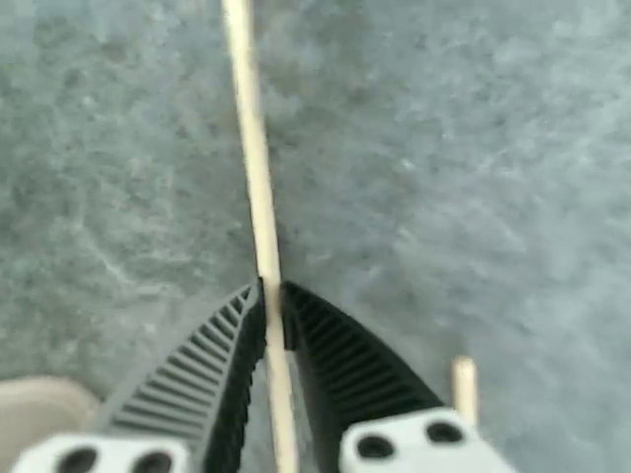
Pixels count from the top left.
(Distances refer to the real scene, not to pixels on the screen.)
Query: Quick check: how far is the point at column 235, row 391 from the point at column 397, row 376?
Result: 34 mm
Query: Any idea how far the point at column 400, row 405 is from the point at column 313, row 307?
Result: 34 mm
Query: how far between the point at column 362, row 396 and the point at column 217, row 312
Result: 40 mm
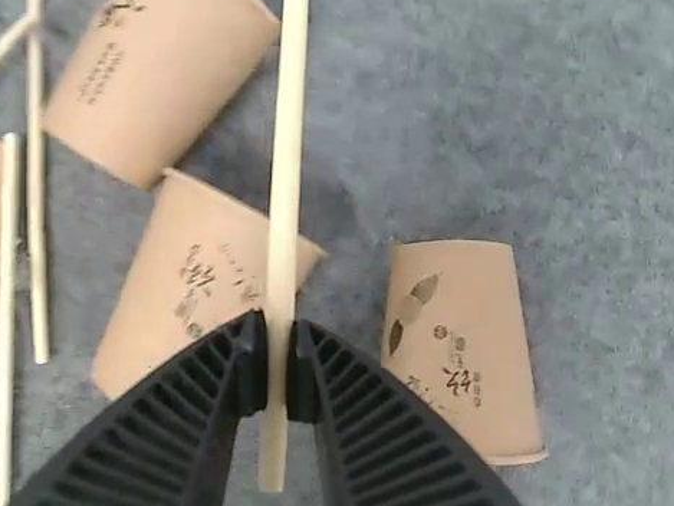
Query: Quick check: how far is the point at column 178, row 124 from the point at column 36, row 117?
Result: 74 mm
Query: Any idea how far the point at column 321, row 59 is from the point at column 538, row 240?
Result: 138 mm
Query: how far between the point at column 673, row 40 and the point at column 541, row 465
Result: 227 mm
